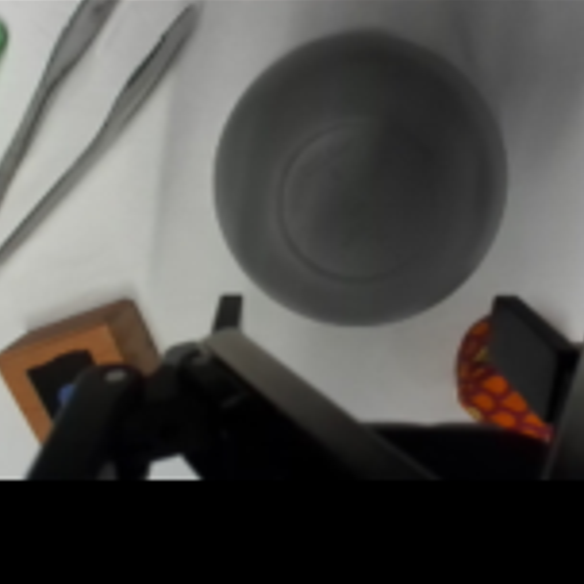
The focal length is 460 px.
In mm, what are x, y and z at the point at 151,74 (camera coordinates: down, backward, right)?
(-127, -258, -82)

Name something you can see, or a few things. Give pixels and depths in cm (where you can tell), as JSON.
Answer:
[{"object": "orange ball", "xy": [486, 386], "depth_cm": 27.6}, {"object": "small brown block", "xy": [74, 366]}, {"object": "grey bowl", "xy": [359, 174], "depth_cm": 22.3}]

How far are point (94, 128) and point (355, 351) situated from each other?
0.729ft

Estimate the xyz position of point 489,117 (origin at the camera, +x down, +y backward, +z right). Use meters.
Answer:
(-0.085, -0.223, 0.096)

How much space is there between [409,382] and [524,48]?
8.39 inches

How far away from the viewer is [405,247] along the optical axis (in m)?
0.233

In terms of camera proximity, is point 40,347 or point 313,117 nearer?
point 313,117

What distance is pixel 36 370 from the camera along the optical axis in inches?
11.87

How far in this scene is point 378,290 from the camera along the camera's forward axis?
243mm

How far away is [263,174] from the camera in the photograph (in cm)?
23.3

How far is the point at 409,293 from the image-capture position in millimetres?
244

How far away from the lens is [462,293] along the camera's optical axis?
0.297 m

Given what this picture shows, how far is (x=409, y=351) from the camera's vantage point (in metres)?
0.313

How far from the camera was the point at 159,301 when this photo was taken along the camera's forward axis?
1.038 feet

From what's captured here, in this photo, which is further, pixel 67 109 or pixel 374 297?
pixel 67 109

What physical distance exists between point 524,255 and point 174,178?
0.221m

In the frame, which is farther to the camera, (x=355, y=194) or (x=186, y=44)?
(x=186, y=44)

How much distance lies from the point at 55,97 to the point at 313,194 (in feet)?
0.593
